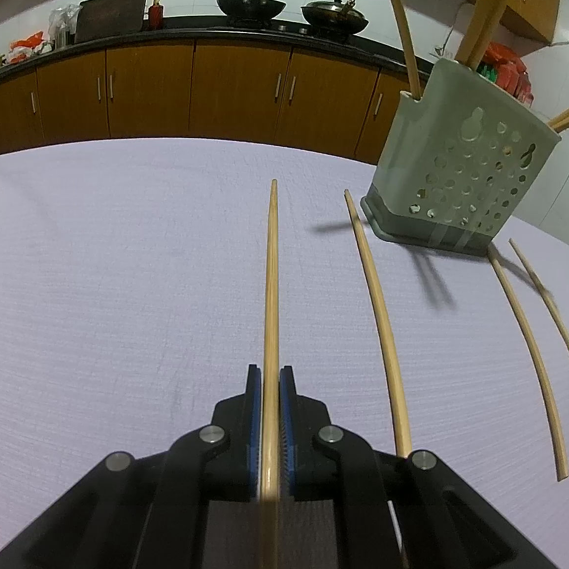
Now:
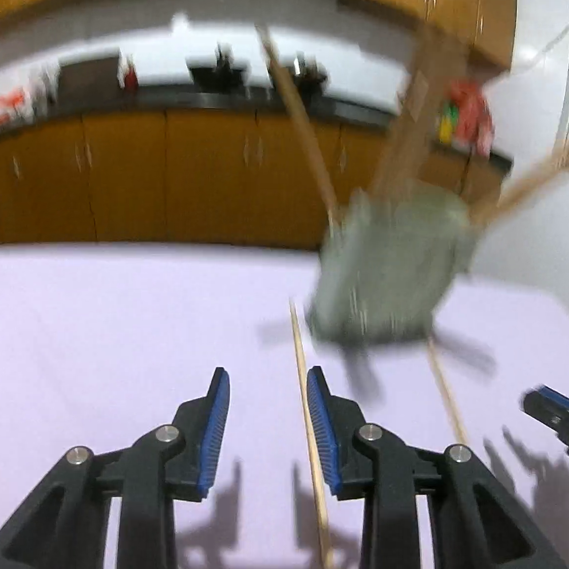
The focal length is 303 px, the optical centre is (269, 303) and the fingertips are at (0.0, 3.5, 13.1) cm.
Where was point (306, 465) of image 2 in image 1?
[379, 373]
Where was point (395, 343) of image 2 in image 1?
[460, 255]
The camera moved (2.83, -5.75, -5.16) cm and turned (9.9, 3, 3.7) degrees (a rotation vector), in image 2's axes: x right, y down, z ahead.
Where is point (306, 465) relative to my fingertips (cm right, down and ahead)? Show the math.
In image 1: (379, 373)
Lens distortion: significant, but it mostly cancels in the depth
Without the rotation = (379, 373) rotated by (-9.9, -3, -3.7) degrees = (373, 422)
Parallax in x = 373 - 306 = 67 px
Pixels from centre = 373 - 269 = 104 px
Depth = (focal length · move right - pixels from centre · move ahead) / parallax = (303 · 2.83 - 104 · (-5.16)) / 67 = (857.49 - (-536.64)) / 67 = 1394.13 / 67 = 20.8 cm
Right of the camera ≈ 2.9 cm
Down from the camera ≈ 12.5 cm
From the fingertips = (right, down, depth) - fingertips = (2.9, 12.5, 20.8) - (0.0, 3.5, 13.1) = (2.9, 9.0, 7.7) cm
Is that point where the fingertips would close? no
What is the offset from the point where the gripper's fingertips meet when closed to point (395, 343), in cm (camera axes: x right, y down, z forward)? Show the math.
In image 1: (460, 255)
Lens distortion: too large to triangulate
Depth by eye ≈ 29.8 cm
Right of the camera ≈ 13.4 cm
Down from the camera ≈ 4.3 cm
From the fingertips = (right, down, depth) - fingertips = (13.4, 4.3, 29.8) - (0.0, 3.5, 13.1) = (13.4, 0.8, 16.7) cm
Is that point where the fingertips would close? no
